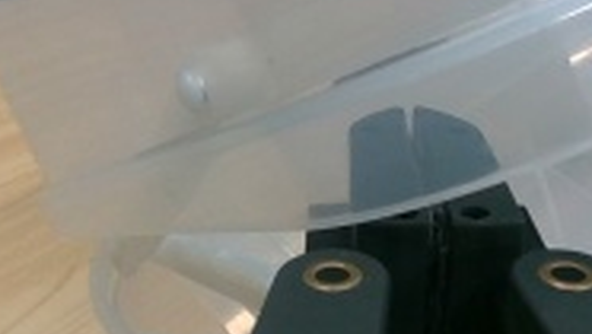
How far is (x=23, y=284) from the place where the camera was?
319 millimetres

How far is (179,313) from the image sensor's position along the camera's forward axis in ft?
1.015

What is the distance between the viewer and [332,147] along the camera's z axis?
0.103 meters

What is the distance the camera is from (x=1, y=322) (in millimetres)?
304

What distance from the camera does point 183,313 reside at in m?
0.309

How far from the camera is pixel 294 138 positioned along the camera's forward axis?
10.9 centimetres

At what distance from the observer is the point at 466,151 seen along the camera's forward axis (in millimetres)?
96
